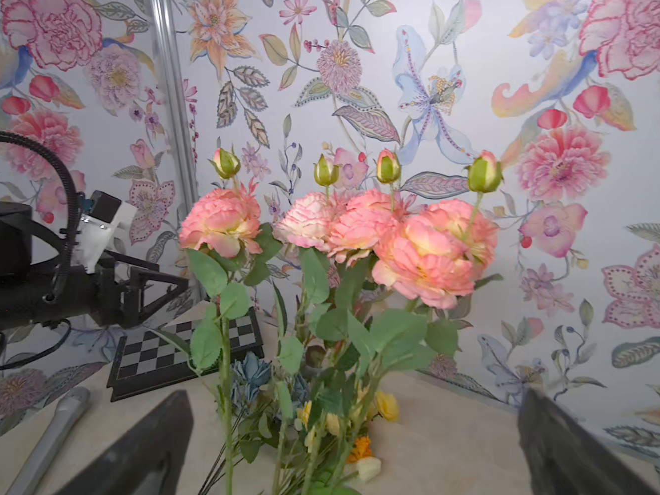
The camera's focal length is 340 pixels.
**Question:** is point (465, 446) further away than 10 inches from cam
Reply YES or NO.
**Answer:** YES.

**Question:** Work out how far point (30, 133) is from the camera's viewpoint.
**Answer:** 0.672 metres.

